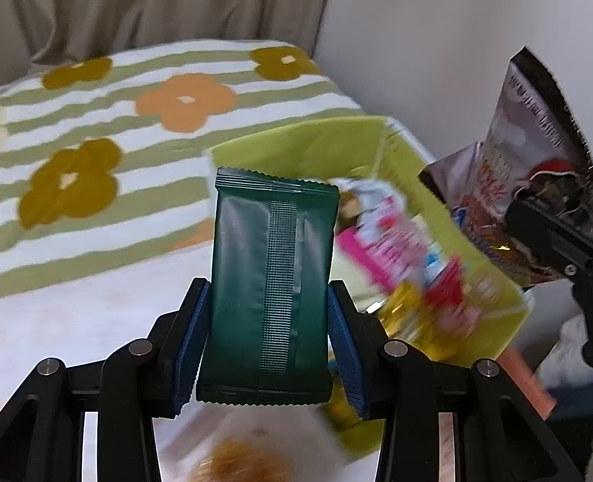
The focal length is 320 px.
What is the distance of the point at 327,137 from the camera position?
1.339 ft

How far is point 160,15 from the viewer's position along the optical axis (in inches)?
36.02

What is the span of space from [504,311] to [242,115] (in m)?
0.820

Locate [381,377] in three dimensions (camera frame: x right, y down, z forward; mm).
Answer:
(22, 35, 75)

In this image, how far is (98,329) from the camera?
0.316 metres

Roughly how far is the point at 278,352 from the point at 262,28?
1.436m

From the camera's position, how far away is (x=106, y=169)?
67.5 centimetres

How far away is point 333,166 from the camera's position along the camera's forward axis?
0.442m

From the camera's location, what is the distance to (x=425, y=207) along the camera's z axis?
408 mm

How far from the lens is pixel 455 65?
78.2cm

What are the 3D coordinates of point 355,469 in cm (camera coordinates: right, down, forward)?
(7.1, 26.0, 29.2)

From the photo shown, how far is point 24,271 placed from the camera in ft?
1.559

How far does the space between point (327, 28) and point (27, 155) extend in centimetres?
125.3

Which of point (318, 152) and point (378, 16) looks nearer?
point (318, 152)

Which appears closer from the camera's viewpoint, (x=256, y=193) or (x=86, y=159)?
(x=256, y=193)

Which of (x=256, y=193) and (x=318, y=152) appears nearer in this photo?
(x=256, y=193)

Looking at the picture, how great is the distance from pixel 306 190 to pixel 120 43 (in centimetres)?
131.4
